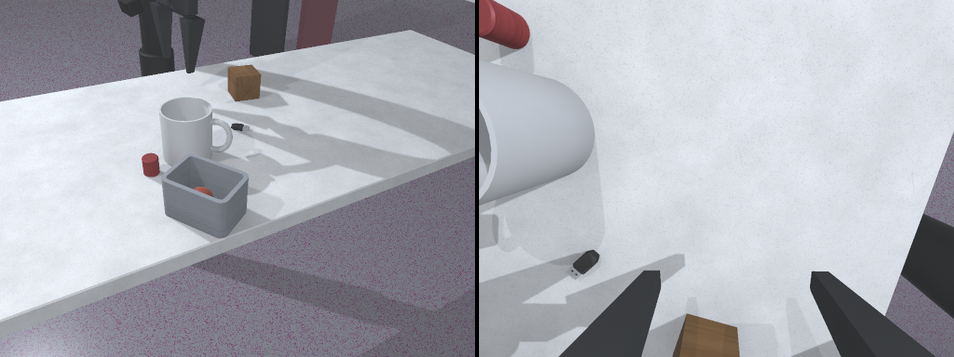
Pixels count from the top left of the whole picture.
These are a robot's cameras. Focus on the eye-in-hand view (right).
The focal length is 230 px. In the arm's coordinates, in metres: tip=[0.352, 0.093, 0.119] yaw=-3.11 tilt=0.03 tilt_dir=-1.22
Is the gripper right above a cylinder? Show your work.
Cylinder: pixel (502, 25)
Spot straight below the gripper: (728, 214)
Offset right in the image ≈ -0.159 m
Offset up in the image ≈ 0.150 m
Image right, in the arm's axes = (cos(yaw), sin(yaw)) = (cos(-3.11), sin(-3.11)) = (-1.000, -0.032)
Image up, in the arm's axes = (-sin(yaw), cos(yaw)) = (0.032, -1.000)
Move = offset right × image right + offset up × image up = -0.159 × (-1.000, -0.032) + 0.150 × (0.032, -1.000) = (0.164, -0.145) m
Target = tip + move = (0.352, 0.093) + (0.164, -0.145) = (0.516, -0.052) m
Distance to move = √(0.164² + (-0.145)²) = 0.219 m
Lined up (within 0.02 m)? 0.219 ≥ 0.02, so no
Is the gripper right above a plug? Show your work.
Plug: pixel (583, 264)
Spot straight below the gripper: (728, 214)
Offset right in the image ≈ -0.138 m
Offset up in the image ≈ -0.047 m
Image right, in the arm's axes = (cos(yaw), sin(yaw)) = (cos(-3.11), sin(-3.11)) = (-1.000, -0.032)
Image up, in the arm's axes = (-sin(yaw), cos(yaw)) = (0.032, -1.000)
Move = offset right × image right + offset up × image up = -0.138 × (-1.000, -0.032) + (-0.047) × (0.032, -1.000) = (0.136, 0.051) m
Target = tip + move = (0.352, 0.093) + (0.136, 0.051) = (0.488, 0.144) m
Distance to move = √(0.136² + 0.051²) = 0.145 m
Lined up (within 0.02 m)? 0.145 ≥ 0.02, so no
